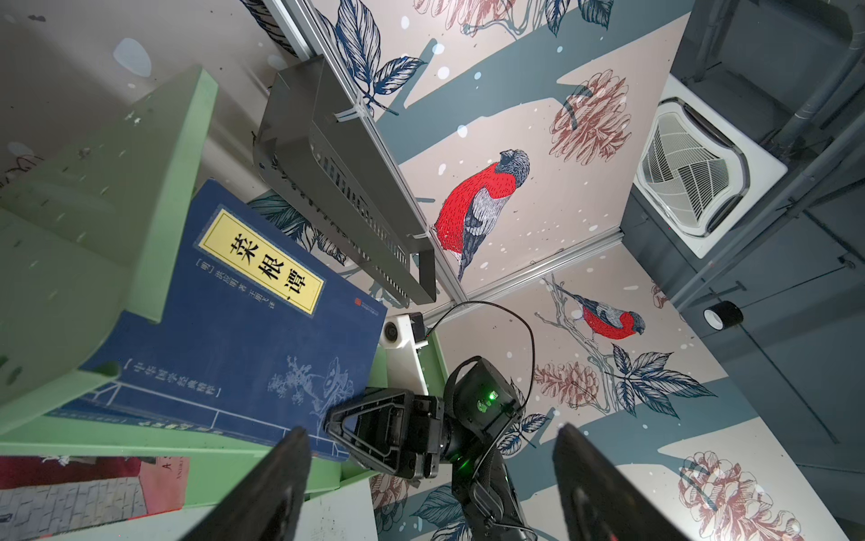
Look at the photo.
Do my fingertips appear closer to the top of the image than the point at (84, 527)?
yes
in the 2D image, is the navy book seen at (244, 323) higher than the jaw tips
yes
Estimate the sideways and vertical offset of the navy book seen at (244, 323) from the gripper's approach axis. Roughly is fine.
left 13 cm, down 4 cm
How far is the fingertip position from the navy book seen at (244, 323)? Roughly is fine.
17 cm
